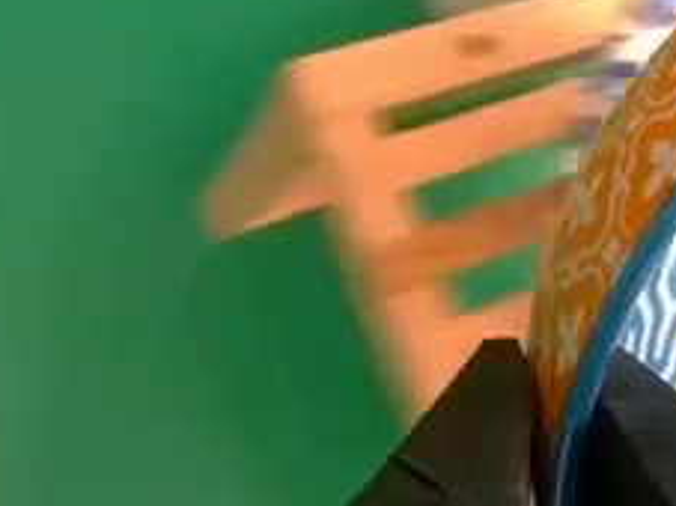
Give the range difference of pixel (388, 442) relative to pixel (352, 81).
(A) 12.6 inches
(B) 6.1 inches
B
What depth would a depth sensor at the camera report for pixel (206, 177)?
(A) 17.3 inches
(B) 32.9 inches
(C) 118.4 inches
(D) 62.4 inches
A
Which is further off, pixel (78, 78) or pixel (394, 189)?
(A) pixel (78, 78)
(B) pixel (394, 189)
A
what depth is pixel (144, 483) at
(A) 4.8 inches
(B) 8.8 inches
(C) 29.2 inches
(D) 16.0 inches
D
Tell me the distance between the camera and pixel (168, 462).
(A) 16.2 inches
(B) 24.6 inches
A
